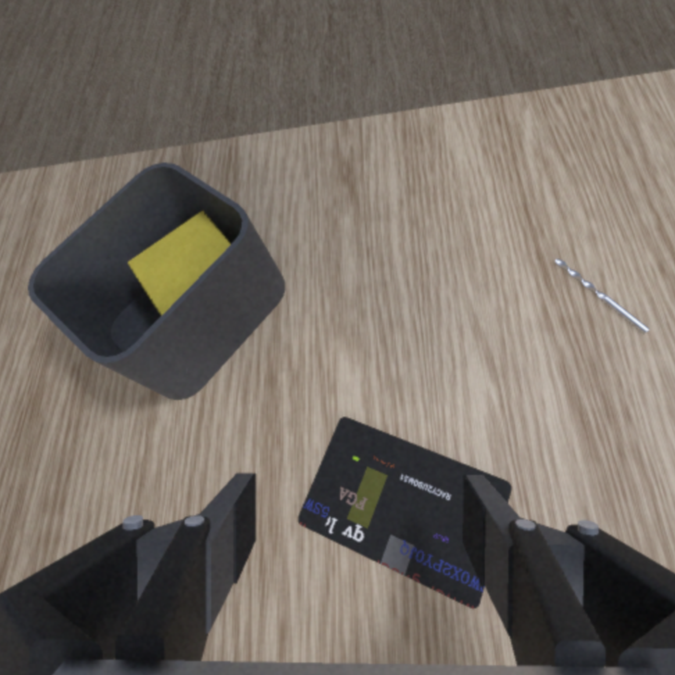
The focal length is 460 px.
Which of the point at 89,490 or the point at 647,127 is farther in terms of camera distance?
the point at 647,127

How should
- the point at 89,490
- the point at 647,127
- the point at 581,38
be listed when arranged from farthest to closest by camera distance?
the point at 581,38, the point at 647,127, the point at 89,490

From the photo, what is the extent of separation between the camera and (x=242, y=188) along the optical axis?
0.305 metres

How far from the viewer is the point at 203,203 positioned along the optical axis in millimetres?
253

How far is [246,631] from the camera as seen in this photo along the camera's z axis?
0.680 feet

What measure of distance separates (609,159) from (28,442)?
0.368 m

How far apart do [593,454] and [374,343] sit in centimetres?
11.5

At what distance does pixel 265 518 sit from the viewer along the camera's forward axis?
223mm

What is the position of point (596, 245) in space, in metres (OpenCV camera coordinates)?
(0.141, -0.050, 0.244)

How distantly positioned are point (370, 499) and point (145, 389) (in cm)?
13.8

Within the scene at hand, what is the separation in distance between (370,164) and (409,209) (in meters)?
0.045

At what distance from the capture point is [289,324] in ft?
0.854

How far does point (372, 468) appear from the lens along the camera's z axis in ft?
0.727

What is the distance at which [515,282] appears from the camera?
0.245 meters

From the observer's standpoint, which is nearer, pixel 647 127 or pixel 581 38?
pixel 647 127

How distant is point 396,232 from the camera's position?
0.887 ft

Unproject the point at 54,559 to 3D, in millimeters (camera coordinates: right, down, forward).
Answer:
(-137, 108, 235)
